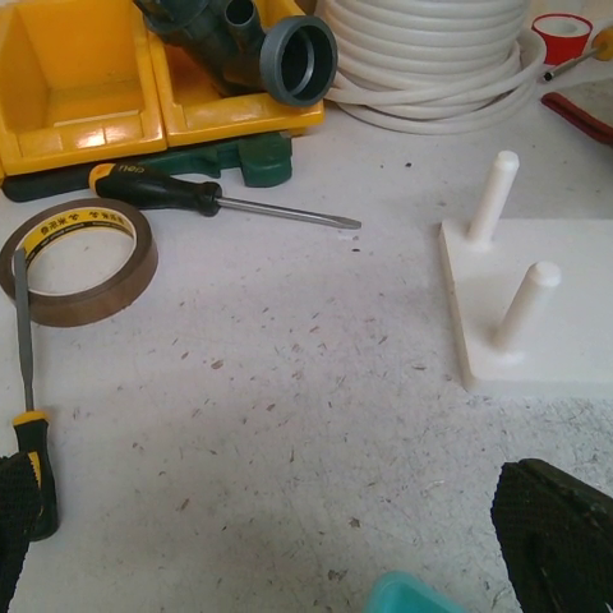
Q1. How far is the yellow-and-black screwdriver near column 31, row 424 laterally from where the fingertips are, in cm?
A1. 12.1 centimetres to the left.

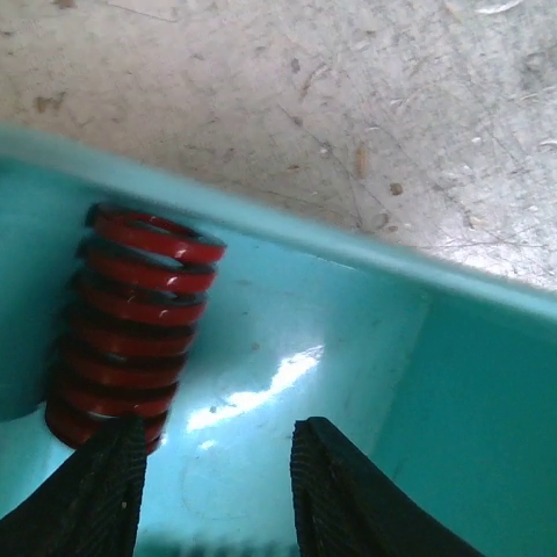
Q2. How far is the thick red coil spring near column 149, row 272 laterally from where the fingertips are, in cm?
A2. 1.6 centimetres to the left.

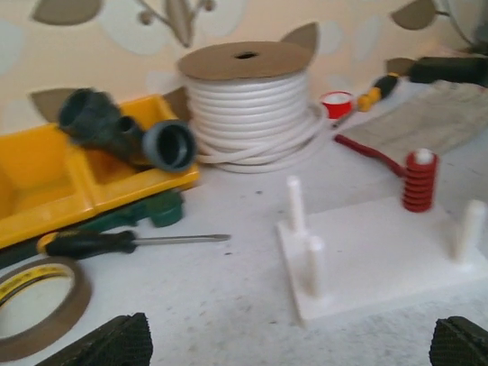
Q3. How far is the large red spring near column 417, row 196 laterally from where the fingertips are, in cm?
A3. 11.4 centimetres to the right.

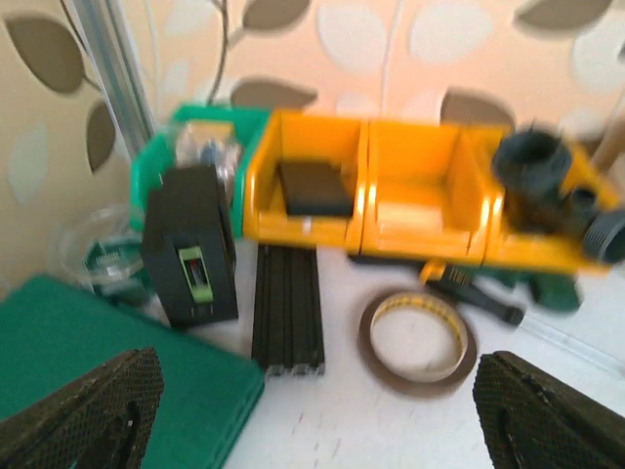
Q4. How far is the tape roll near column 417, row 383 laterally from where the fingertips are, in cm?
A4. 7.4 centimetres to the right.

